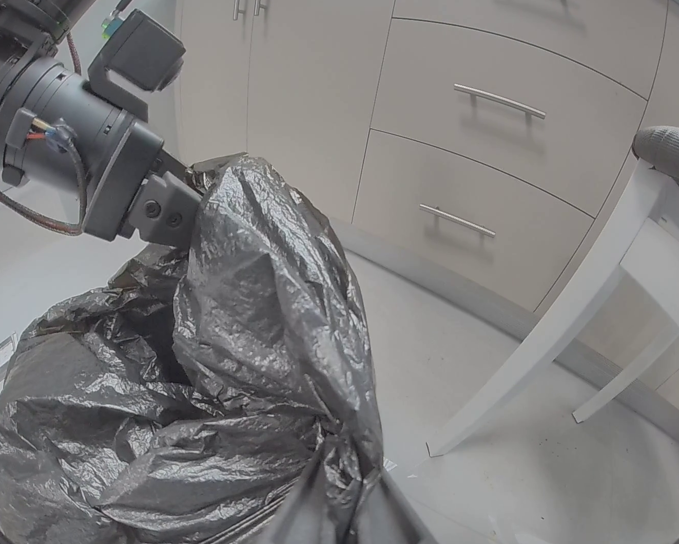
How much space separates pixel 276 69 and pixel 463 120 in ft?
1.471

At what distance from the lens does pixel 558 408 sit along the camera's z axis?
410 millimetres

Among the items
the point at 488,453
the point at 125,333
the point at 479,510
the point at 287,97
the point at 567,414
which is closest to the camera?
the point at 125,333

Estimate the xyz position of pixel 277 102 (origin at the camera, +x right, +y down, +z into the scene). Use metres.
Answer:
(-0.150, -0.422, 0.602)

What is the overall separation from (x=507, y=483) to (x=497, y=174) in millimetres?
517

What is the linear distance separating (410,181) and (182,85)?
855mm

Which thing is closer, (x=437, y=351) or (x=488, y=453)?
(x=488, y=453)

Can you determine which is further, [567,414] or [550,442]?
[567,414]

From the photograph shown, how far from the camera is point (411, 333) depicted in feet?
1.747

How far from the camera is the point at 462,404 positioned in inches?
16.04

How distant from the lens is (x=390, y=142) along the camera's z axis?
50.8cm

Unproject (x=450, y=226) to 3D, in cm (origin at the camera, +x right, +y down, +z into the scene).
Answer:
(22.1, -9.4, 51.3)

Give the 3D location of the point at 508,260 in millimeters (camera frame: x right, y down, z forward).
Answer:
(329, -30, 470)

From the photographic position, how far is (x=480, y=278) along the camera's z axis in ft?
1.695

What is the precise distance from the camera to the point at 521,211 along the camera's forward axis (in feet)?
1.383

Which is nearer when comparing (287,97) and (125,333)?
(125,333)

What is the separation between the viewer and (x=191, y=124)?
2.636ft

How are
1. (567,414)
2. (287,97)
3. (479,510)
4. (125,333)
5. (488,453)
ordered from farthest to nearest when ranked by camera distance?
(287,97) > (567,414) > (488,453) > (479,510) > (125,333)

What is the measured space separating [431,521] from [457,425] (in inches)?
5.63

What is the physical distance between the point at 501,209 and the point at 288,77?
21.44 inches

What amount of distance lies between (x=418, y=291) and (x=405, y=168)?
0.984 feet

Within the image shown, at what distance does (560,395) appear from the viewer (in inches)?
17.25

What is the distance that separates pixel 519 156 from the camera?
1.272 feet
